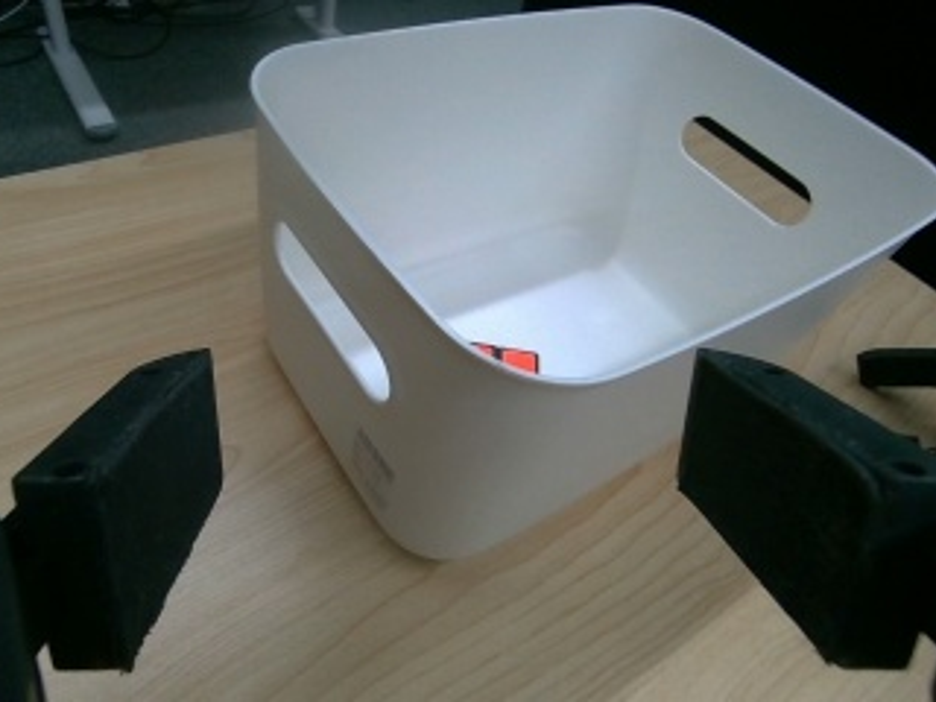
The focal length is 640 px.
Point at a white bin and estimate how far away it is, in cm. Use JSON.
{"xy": [504, 209], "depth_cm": 39.8}
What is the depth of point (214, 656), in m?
0.244
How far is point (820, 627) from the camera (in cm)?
7.0
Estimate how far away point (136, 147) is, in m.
1.446
